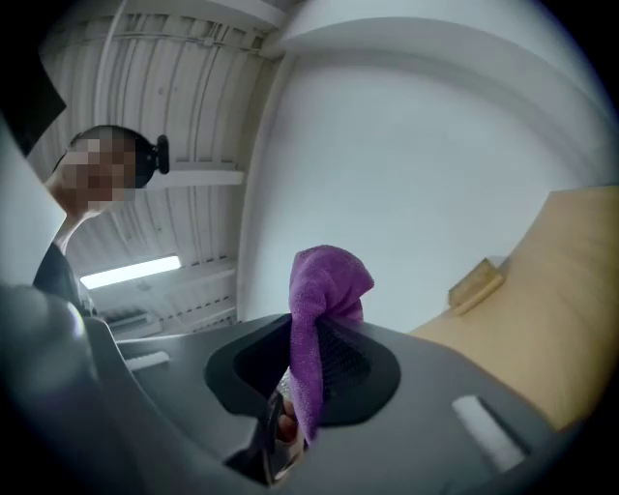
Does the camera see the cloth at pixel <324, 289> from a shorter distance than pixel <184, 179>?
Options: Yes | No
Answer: Yes
